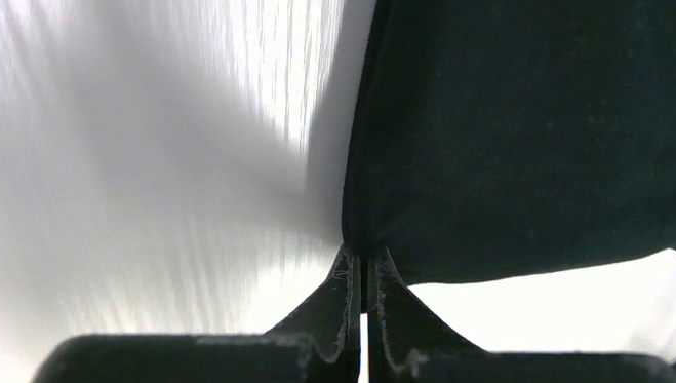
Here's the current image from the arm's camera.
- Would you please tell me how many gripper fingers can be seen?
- There are two gripper fingers in view.
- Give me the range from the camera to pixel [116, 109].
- 10.4 cm
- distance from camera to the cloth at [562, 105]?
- 15.7 cm
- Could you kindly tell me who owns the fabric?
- Sorry, the photo can't show that.
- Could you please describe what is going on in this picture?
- A dark gripper at the bottom of the view has its two pointed fingertips at the corner of a piece of dark green or black fabric. The fabric lies over a pale, shiny surface with faint streaks and soft shadows. Nothing else is clearly visible around it.
